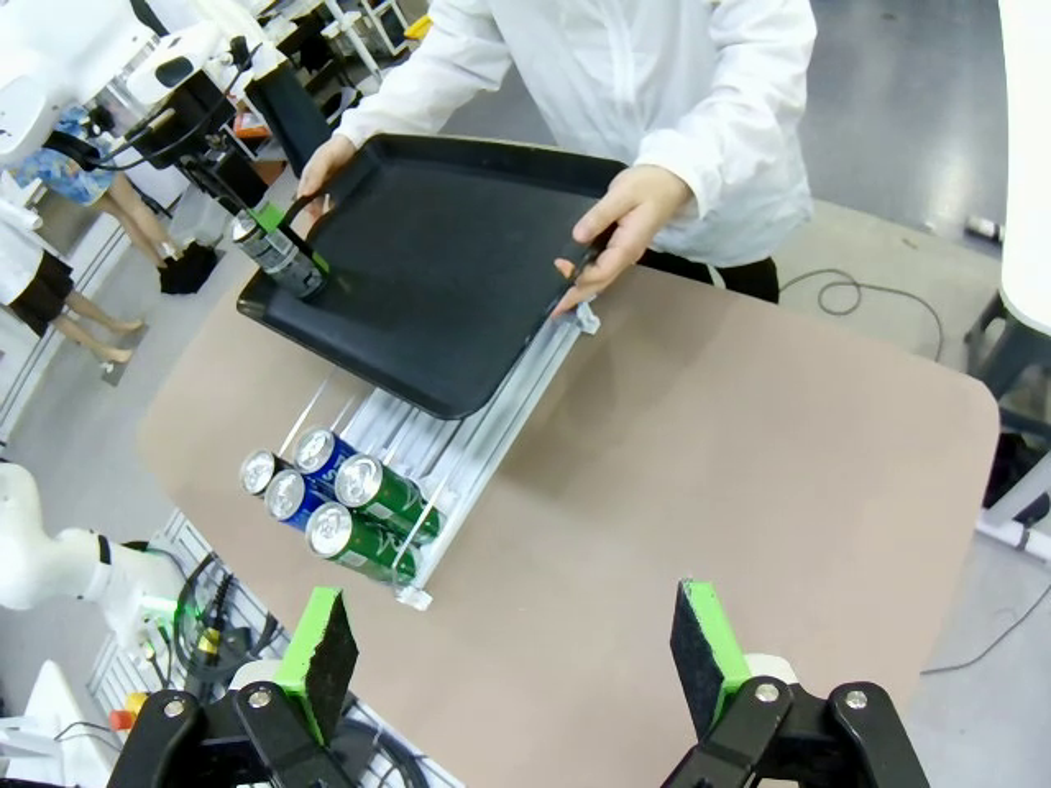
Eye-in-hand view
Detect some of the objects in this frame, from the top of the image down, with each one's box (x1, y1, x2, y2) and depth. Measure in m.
1. silver can: [232, 210, 327, 299]; 0.546 m
2. white can rack: [279, 304, 599, 611]; 0.663 m
3. blue soda can: [294, 428, 356, 491]; 0.558 m
4. silver can: [240, 450, 291, 497]; 0.603 m
5. green soda can: [335, 455, 443, 545]; 0.523 m
6. blue soda can: [264, 470, 330, 532]; 0.548 m
7. green soda can: [305, 502, 419, 584]; 0.508 m

